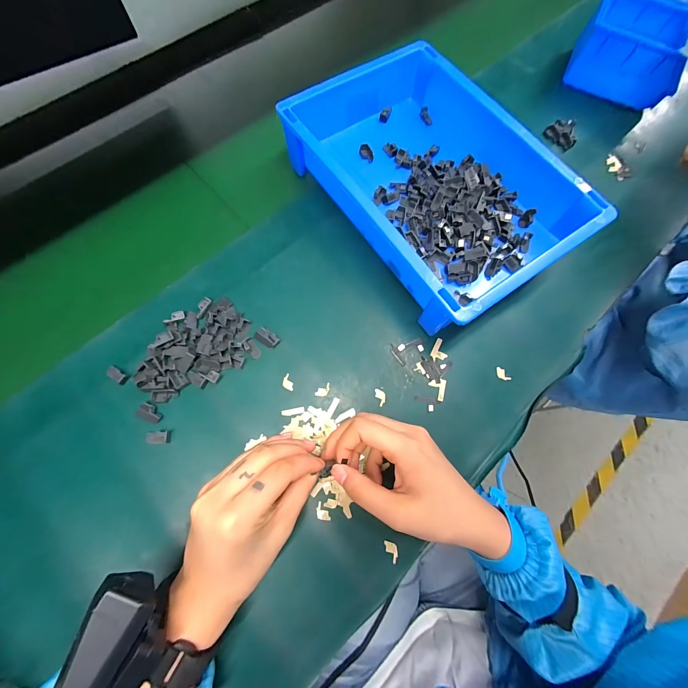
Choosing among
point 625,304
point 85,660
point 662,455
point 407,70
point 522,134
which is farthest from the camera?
point 662,455

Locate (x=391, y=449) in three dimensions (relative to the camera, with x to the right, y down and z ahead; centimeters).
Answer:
(3.7, 8.2, 23.5)

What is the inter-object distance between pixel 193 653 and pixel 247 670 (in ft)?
0.276

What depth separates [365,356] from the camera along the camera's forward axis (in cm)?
31.7

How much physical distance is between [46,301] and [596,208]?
598 millimetres

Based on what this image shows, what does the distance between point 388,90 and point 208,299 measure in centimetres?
34.7

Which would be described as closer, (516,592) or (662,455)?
(516,592)

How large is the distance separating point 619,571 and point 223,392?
1227mm

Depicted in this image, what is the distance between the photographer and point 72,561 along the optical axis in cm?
26.3

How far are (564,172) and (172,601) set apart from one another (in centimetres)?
50.6

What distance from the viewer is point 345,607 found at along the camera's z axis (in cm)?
25.4

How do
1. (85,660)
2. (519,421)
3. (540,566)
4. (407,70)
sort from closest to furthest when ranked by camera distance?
1. (85,660)
2. (540,566)
3. (519,421)
4. (407,70)

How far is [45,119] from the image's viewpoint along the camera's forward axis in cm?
38.4

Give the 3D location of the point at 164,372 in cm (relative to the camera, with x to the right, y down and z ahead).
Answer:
(-17.3, 2.8, 29.1)

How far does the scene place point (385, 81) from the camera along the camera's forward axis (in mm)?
374

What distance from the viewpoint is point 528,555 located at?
9.46 inches

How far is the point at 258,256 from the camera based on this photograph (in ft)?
1.119

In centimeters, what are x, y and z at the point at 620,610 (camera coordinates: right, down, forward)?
(24.3, 23.5, 26.6)

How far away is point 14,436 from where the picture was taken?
0.294 metres

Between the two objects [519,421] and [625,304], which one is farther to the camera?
[625,304]

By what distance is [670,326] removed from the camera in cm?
35.1

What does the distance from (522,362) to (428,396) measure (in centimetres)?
11.1
